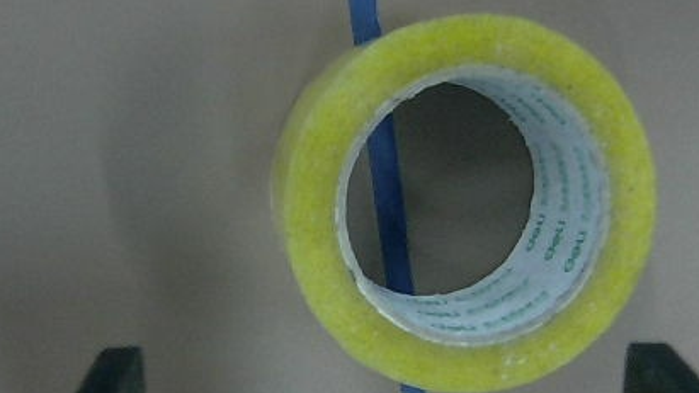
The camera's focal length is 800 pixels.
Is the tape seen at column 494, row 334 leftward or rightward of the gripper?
To grasp the tape seen at column 494, row 334, the jaws have to slide right.

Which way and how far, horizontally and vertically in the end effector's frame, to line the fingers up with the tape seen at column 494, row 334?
In gripper coordinates, pointing the fingers straight at the tape seen at column 494, row 334 calls for a shift of 3.6 cm right and 2.3 cm down.

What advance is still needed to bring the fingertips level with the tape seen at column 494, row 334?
The gripper's remaining advance to be level with the tape seen at column 494, row 334 is 7.2 cm.

